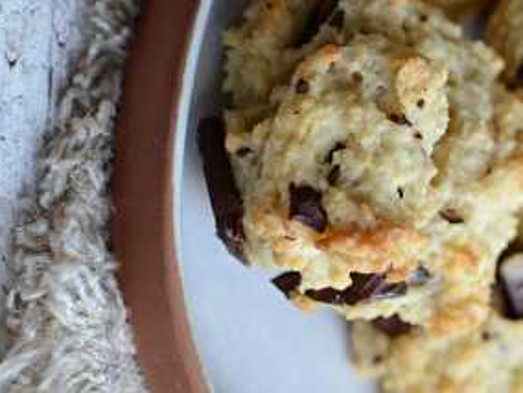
> From where this photo was taken, how far away is the chocolate chunk at (221, 187)? A rough figure will do.
approx. 27 cm
> If you measured straight from the chocolate chunk at (221, 187) to the point at (100, 39) with a ruler, what would you get? A rough figure will do.
approx. 3 cm
> What's the as-the-crow-flies distance from the point at (450, 196) to the point at (317, 240)? A rough figure will do.
approx. 3 cm
